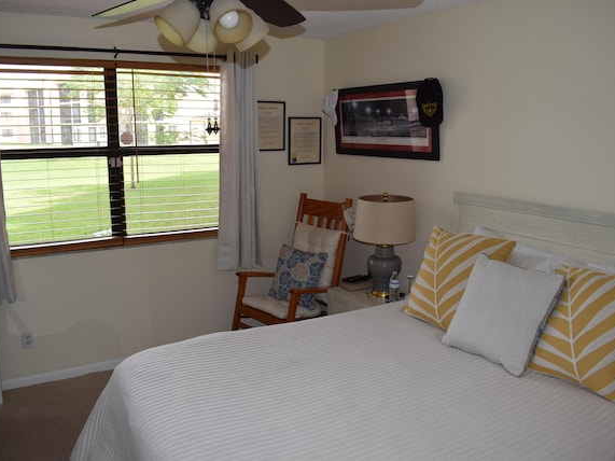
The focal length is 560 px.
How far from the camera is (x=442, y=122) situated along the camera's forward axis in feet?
11.2

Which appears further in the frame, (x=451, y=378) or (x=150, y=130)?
(x=150, y=130)

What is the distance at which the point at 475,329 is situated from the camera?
2445mm

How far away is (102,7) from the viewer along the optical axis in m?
3.20

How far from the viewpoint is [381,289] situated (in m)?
3.60

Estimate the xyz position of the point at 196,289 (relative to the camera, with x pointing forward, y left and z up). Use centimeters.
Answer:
(419, 84, -44)

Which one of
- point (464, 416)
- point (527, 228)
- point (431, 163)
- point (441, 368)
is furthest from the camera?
point (431, 163)

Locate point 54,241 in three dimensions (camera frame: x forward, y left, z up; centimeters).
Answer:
(367, 168, -8)

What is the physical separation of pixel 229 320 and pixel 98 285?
1.05 metres

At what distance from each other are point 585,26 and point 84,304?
338 centimetres

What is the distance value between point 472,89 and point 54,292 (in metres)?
2.94

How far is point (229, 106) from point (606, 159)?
2437 millimetres

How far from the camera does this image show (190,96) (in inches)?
157

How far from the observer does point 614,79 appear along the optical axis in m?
2.53

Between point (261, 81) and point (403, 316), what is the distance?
7.15 feet

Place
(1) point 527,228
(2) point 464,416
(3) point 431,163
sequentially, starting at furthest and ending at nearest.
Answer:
1. (3) point 431,163
2. (1) point 527,228
3. (2) point 464,416

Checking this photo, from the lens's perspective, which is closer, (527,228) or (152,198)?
(527,228)

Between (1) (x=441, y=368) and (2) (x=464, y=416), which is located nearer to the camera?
(2) (x=464, y=416)

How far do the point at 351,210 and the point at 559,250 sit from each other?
5.01 ft

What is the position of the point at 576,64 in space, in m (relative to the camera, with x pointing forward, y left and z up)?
(2.68, -1.28, 0.79)

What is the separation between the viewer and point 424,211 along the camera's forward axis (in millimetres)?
3645

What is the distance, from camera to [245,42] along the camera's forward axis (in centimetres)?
204

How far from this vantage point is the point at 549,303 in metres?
2.29
